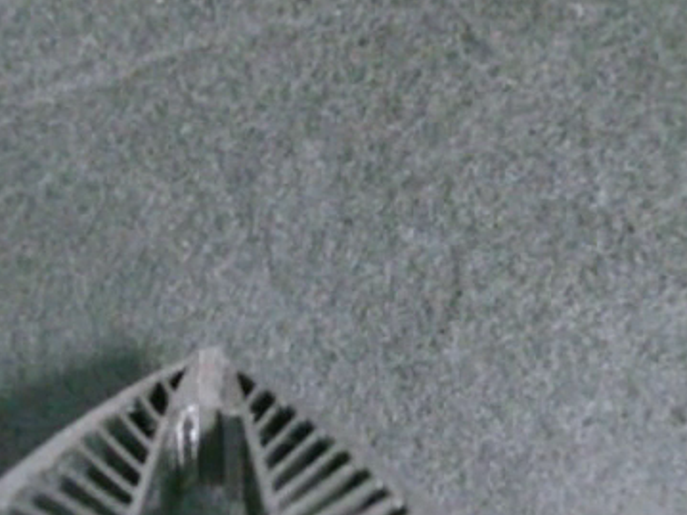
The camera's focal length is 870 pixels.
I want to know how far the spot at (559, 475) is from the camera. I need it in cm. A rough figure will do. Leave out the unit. 14
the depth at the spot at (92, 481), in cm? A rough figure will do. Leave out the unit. 10
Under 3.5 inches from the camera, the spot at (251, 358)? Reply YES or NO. NO
